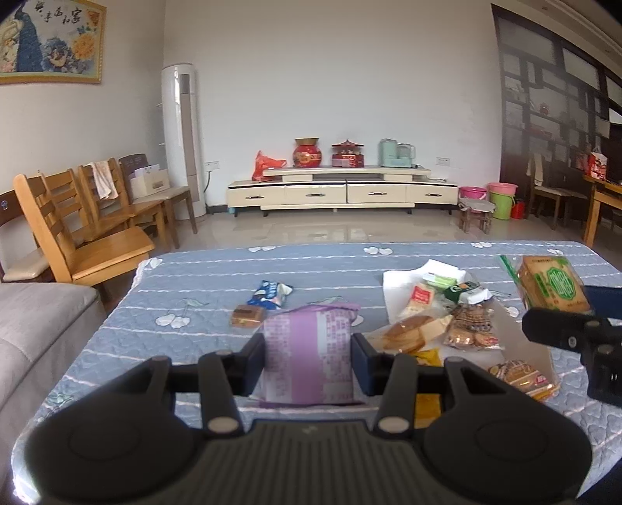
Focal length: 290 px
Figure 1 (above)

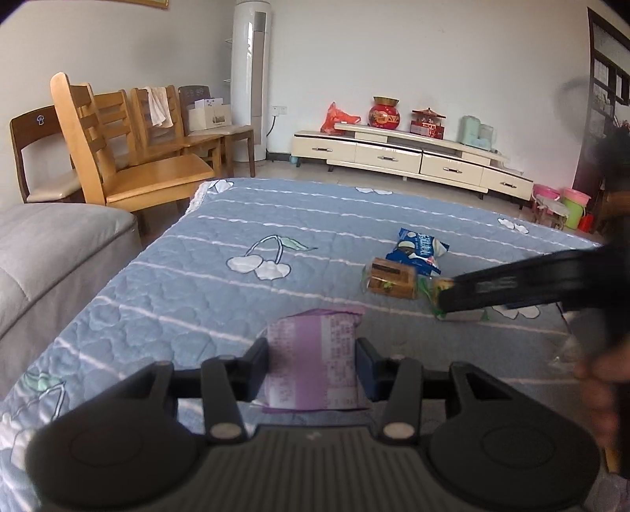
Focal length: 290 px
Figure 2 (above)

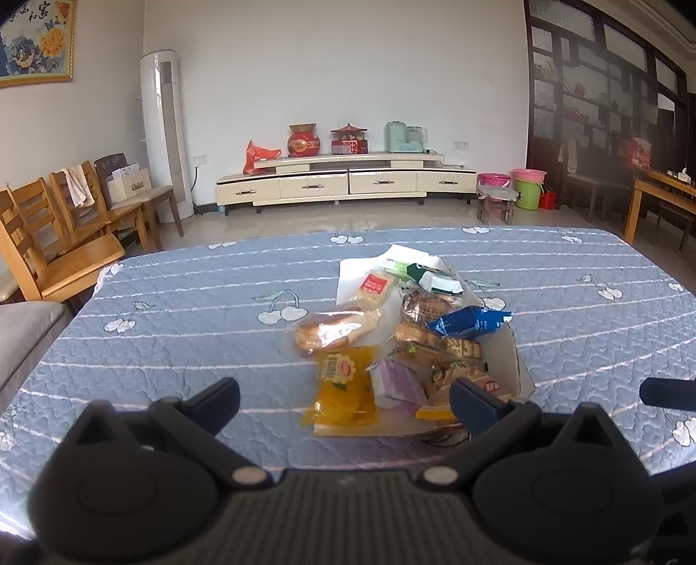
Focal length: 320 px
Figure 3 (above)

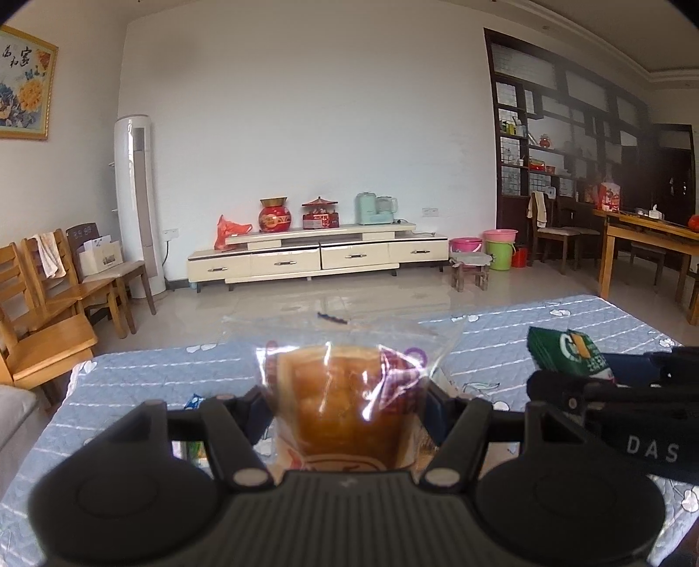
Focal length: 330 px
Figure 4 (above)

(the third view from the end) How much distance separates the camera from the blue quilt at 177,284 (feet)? 0.9
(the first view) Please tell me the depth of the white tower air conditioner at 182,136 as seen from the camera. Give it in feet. 8.2
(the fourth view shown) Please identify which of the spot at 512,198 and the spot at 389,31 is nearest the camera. spot at 389,31
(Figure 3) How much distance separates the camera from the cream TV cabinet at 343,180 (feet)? 8.8
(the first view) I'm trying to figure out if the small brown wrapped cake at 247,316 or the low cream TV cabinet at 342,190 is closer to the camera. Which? small brown wrapped cake
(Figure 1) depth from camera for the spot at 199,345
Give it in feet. 1.3
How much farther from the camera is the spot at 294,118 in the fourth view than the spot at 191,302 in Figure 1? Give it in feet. 6.8
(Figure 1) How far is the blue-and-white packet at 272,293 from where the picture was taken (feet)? 1.6
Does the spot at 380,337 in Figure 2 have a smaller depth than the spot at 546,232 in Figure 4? yes
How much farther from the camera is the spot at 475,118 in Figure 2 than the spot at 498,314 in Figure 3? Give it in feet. 6.0
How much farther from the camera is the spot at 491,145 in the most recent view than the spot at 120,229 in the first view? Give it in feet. 4.2
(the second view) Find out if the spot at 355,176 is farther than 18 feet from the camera no
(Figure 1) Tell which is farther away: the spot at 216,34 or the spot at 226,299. spot at 216,34
